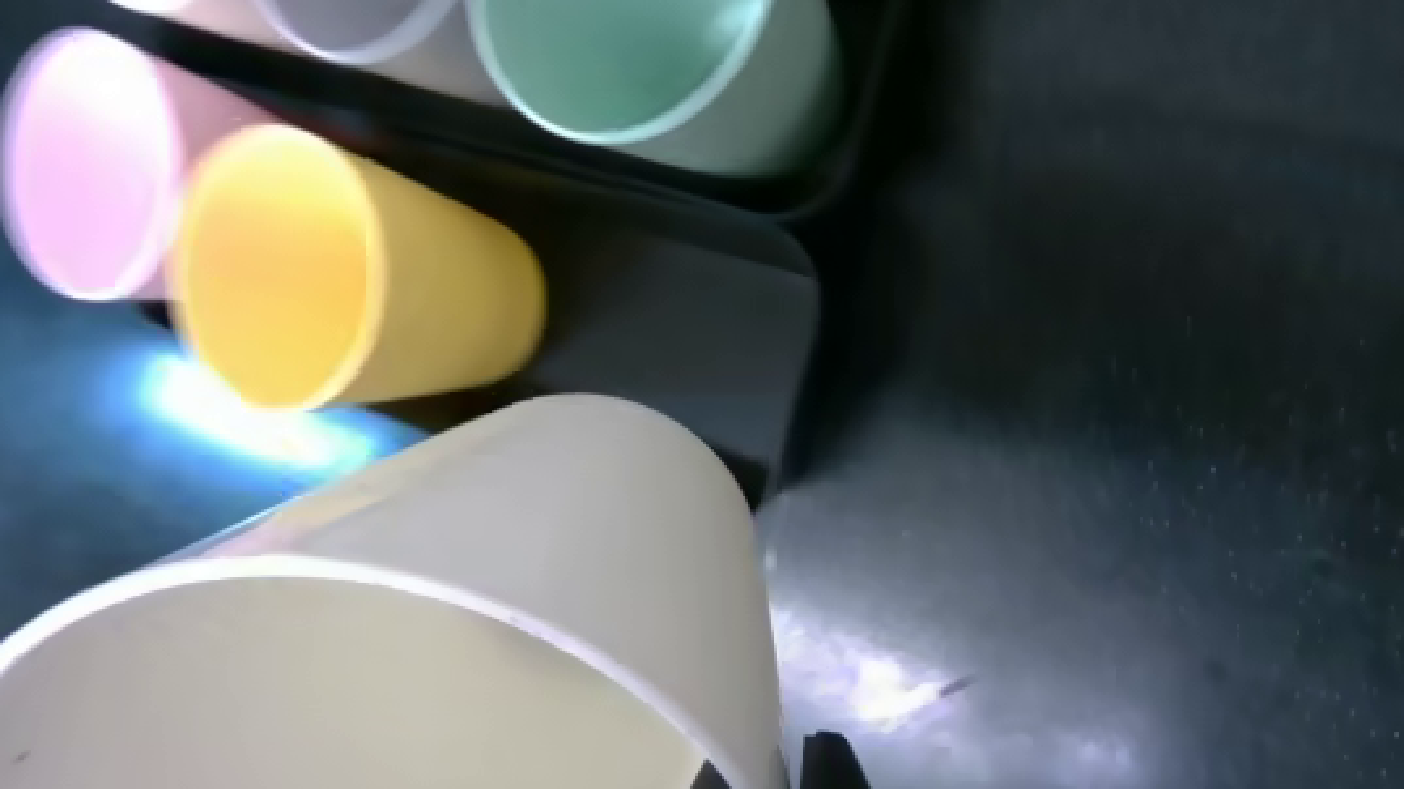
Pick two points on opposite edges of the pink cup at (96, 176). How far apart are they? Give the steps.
True size ~ 7.3 cm
Edge pixels: (38, 278), (163, 60)
Size in pixels = sqrt((163 - 38)**2 + (278 - 60)**2) = 251 px
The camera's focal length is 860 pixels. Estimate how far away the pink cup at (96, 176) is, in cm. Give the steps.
Distance = focal length * true size / size in pixels = 860 * 7.3 / 251 = 25.0 cm
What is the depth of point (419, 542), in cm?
7.4
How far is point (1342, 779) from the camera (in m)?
0.217
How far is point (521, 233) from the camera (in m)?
0.280
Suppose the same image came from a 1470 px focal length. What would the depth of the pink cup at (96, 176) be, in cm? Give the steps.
Distance = focal length * true size / size in pixels = 1470 * 7.3 / 251 = 42.8 cm
